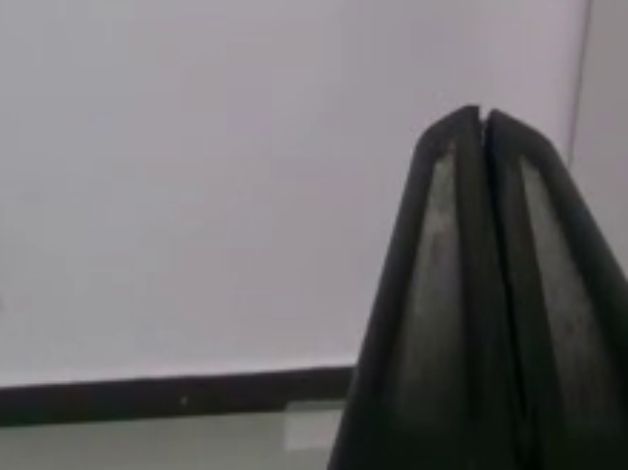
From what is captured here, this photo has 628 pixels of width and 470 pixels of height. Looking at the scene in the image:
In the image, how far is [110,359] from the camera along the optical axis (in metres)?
1.129

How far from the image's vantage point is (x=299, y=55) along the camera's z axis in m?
0.813

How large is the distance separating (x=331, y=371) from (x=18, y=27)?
54.2 centimetres

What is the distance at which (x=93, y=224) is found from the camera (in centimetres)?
96.4

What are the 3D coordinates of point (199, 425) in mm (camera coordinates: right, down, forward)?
(-136, 231, 1184)

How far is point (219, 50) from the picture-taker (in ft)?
2.656

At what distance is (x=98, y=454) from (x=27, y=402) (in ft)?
0.344

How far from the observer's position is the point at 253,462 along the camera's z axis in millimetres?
1148

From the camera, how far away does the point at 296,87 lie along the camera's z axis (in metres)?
0.837

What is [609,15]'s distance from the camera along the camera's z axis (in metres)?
0.699

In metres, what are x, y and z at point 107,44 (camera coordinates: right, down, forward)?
(-0.172, -0.162, 0.806)

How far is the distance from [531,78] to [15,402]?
0.730 metres

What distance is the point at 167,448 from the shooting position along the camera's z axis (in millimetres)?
1169

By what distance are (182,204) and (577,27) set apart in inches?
16.36

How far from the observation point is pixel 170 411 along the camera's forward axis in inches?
46.52

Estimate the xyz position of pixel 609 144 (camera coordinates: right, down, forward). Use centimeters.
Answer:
(23.9, -7.3, 73.8)
